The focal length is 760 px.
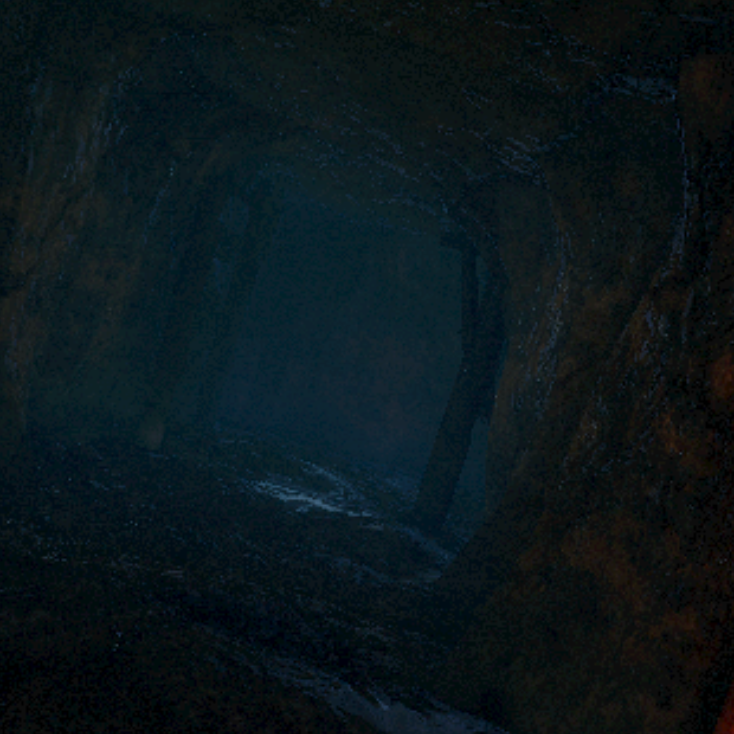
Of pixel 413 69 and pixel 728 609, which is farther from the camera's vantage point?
pixel 413 69

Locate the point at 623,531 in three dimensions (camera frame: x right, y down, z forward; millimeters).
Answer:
(1705, 1093, 4730)

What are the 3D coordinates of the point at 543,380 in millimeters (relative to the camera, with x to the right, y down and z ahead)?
(1890, 172, 7882)

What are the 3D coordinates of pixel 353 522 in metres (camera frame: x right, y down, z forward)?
(-0.12, 1.97, 9.32)

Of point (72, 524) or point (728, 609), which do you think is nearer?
point (728, 609)

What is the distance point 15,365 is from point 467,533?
6.71 meters

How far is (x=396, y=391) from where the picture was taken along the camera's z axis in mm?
16046

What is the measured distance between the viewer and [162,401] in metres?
11.0

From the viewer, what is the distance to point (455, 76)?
21.8 ft

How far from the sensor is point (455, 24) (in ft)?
18.0

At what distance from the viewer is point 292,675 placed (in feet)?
15.4

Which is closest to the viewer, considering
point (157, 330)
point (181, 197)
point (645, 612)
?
point (645, 612)

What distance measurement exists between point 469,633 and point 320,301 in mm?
11070

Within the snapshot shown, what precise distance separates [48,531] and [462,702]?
11.7ft

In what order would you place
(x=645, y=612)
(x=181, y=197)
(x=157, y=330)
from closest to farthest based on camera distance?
(x=645, y=612) → (x=181, y=197) → (x=157, y=330)

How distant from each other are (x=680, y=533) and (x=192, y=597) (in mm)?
3526

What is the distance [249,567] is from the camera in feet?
22.6

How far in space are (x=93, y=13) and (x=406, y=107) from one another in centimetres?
278

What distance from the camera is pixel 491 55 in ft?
19.0

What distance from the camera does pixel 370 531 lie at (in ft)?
29.8

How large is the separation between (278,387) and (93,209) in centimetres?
760

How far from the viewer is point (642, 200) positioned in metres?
6.57

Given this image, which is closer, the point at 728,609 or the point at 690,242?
the point at 728,609
